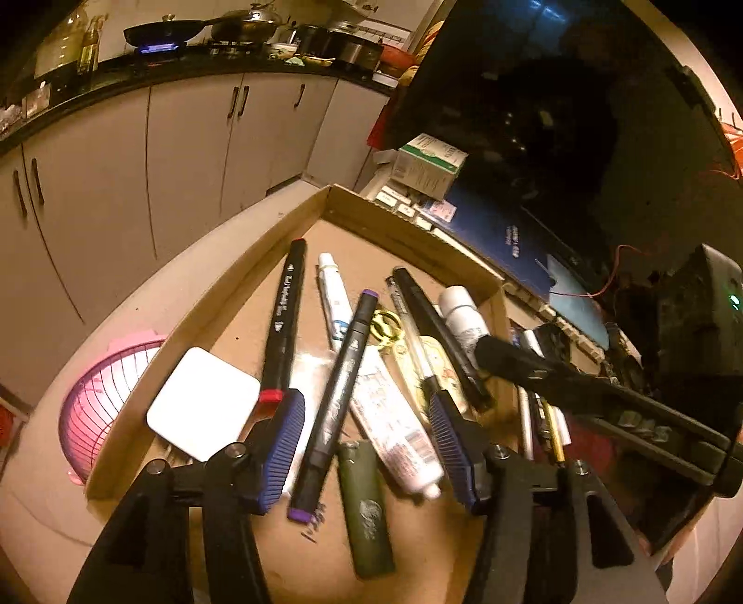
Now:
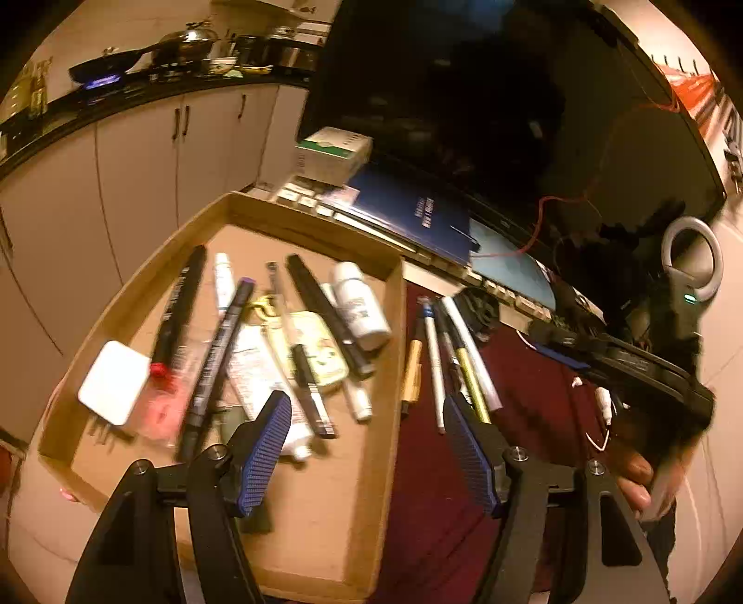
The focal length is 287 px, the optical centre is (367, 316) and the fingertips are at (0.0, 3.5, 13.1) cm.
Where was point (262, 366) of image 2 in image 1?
[386, 395]
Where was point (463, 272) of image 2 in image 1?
[541, 306]
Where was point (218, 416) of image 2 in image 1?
[341, 453]
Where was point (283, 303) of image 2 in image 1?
[408, 325]
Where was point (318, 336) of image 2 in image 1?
[441, 365]
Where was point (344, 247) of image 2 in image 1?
[446, 267]
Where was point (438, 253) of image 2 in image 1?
[524, 285]
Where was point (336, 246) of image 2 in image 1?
[439, 264]
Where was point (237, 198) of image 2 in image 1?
[338, 193]
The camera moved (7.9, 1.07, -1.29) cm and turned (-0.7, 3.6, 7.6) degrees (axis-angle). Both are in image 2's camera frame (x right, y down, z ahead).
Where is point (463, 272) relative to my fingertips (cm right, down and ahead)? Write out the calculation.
Match in image 1: (541, 306)
Lens distortion: too large to triangulate
Depth ~ 34.8 cm
Right of the camera ~ 12.2 cm
Down from the camera ~ -5.6 cm
From the fingertips = (right, down, depth) - fingertips = (12.2, -5.6, 34.8) - (0.0, 3.5, 13.1) = (12.2, -9.1, 21.7) cm
Between the fingers? no
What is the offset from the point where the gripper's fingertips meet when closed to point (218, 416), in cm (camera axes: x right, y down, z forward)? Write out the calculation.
Match in image 1: (341, 453)
Lens distortion: too large to triangulate
Depth ~ 15.4 cm
Right of the camera ~ -9.3 cm
Down from the camera ~ 6.3 cm
From the fingertips = (right, down, depth) - fingertips = (-9.3, 6.3, 15.4) - (0.0, 3.5, 13.1) = (-9.3, 2.8, 2.3) cm
Between the fingers? no
